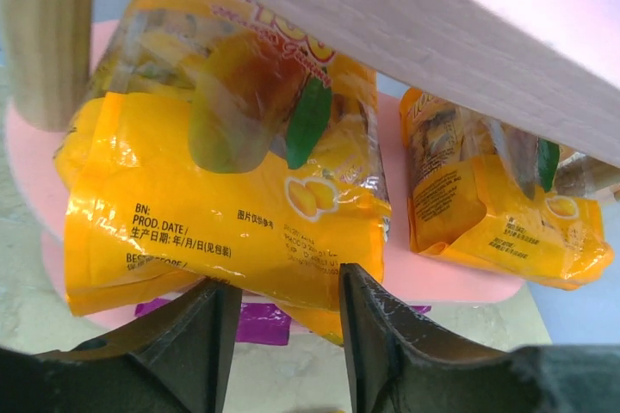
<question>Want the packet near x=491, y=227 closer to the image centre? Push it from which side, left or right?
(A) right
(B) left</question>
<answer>A</answer>
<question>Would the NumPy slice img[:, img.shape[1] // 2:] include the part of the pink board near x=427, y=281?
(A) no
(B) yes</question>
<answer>B</answer>
